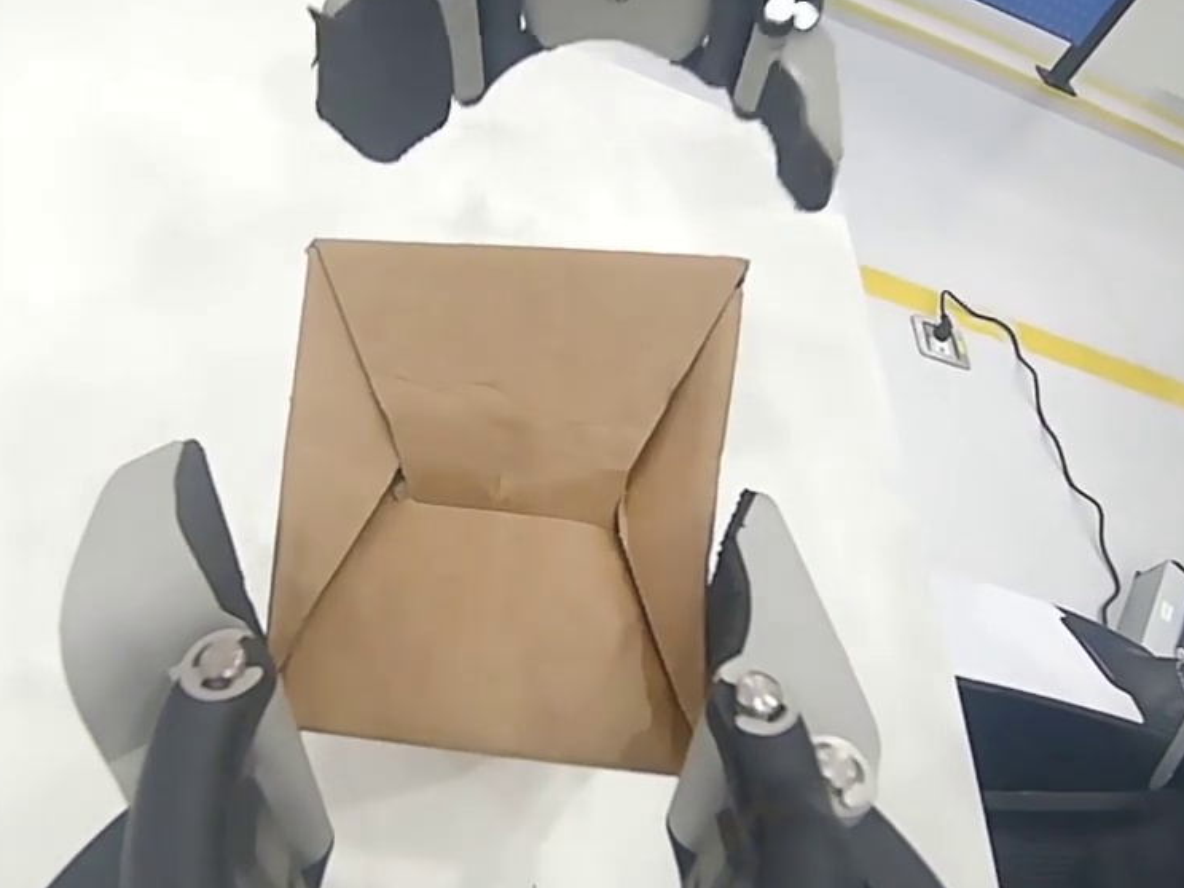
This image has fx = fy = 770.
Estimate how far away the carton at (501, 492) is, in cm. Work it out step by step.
True span ≈ 8.2 cm
Edge pixels: (474, 752), (527, 247)
Apparent span = √((527 - 474)² + (752 - 247)²) = 508 px
Depth = focal length · true span / apparent span = 770 · 8.2 / 508 = 12.4 cm
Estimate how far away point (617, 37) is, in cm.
22.9
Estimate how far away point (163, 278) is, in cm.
34.2
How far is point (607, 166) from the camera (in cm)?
49.9
